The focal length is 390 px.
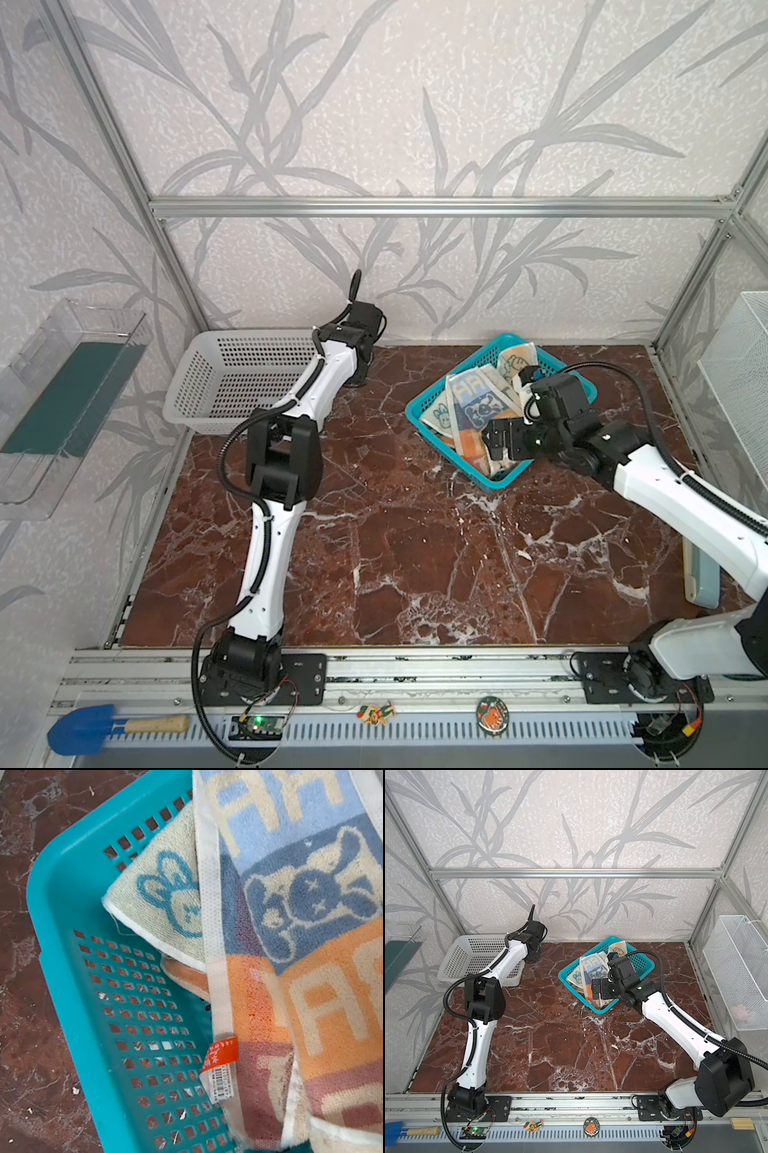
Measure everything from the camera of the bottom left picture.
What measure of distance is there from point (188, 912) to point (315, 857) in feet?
0.305

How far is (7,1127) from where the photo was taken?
13.21 inches

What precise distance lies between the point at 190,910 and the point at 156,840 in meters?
0.045

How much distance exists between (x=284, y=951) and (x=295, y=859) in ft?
0.160

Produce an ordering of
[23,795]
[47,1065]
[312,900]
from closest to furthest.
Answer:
[312,900] → [47,1065] → [23,795]

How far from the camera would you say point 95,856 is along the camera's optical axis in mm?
262

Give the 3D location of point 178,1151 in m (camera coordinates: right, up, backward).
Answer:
(-0.005, -0.092, -0.202)

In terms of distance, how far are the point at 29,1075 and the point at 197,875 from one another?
8.45 inches

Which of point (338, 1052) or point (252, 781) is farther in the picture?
point (252, 781)

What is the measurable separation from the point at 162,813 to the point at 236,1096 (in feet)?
0.596

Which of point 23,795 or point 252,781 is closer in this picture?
point 252,781

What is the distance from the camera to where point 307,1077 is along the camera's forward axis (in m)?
0.203

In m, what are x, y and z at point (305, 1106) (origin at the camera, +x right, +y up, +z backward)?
(0.068, -0.080, -0.221)

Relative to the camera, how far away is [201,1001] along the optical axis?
30.4 centimetres

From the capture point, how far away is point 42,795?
1.438 ft

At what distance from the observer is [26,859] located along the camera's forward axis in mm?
419

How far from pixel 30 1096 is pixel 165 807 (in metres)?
0.238

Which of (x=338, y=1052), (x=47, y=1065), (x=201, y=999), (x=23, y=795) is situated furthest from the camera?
(x=23, y=795)

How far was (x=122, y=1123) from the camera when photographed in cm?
18.8

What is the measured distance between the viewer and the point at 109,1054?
0.208m

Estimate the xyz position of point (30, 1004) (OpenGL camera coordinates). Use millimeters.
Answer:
(-137, -36, -364)

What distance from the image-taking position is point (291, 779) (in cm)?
21.9

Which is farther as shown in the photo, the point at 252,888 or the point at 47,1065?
the point at 47,1065
